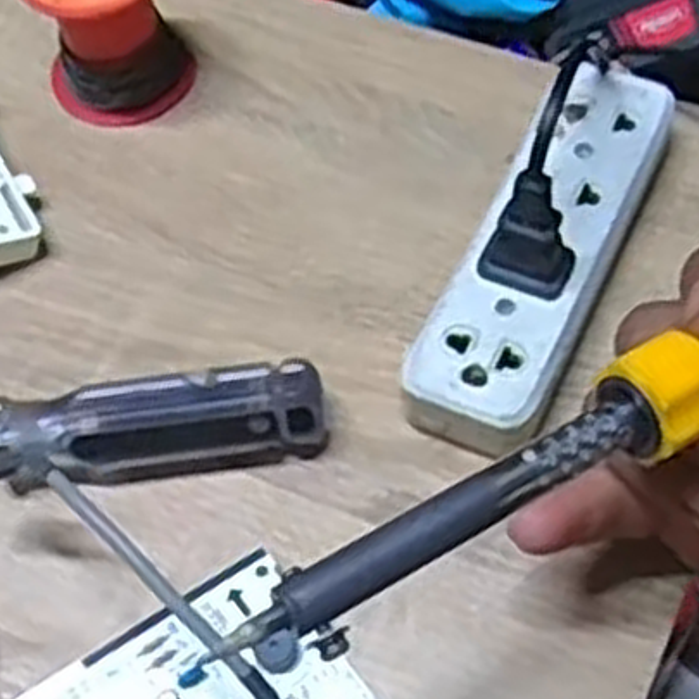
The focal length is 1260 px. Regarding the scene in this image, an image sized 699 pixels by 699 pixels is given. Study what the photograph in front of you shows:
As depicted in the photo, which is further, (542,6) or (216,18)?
(542,6)

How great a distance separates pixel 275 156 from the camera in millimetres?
458

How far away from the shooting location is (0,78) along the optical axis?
491 millimetres

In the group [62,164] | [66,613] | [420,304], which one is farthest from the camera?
[62,164]

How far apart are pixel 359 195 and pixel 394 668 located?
0.17 meters

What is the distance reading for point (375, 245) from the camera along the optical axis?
0.43 meters

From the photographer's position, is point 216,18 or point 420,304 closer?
point 420,304

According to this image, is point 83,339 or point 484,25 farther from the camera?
point 484,25

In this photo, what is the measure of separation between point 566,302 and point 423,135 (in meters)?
0.10

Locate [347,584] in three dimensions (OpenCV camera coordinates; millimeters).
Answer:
(0, 48, 252)

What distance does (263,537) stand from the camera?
377mm

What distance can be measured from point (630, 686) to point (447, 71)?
238 millimetres

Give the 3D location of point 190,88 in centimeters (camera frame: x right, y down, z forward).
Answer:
(-5.8, -9.6, 47.7)

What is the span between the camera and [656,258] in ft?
1.39

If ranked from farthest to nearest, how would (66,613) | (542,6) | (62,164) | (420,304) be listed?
(542,6), (62,164), (420,304), (66,613)

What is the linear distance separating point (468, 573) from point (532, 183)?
11.5 cm

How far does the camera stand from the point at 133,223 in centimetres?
44.6

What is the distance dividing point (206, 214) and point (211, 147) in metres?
0.03

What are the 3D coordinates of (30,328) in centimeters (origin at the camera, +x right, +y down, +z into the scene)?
(-10.7, -0.6, 42.6)

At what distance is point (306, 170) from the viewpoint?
45.2cm

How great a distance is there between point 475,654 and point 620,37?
1.805ft

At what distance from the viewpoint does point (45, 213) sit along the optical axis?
44.9cm

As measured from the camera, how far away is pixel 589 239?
0.40 m
